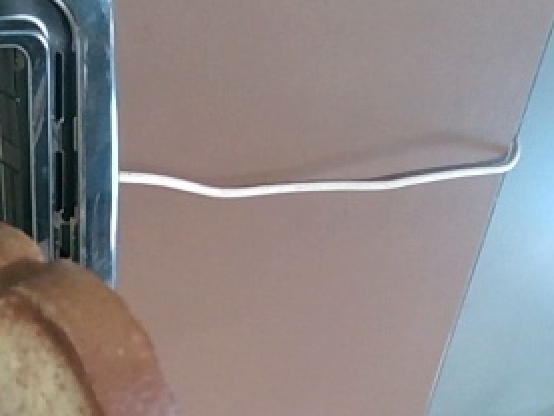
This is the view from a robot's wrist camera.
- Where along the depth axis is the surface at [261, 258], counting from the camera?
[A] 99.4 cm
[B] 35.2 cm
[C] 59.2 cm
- [C]
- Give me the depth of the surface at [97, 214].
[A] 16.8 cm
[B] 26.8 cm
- [B]
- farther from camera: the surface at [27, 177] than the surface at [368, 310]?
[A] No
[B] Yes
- [A]
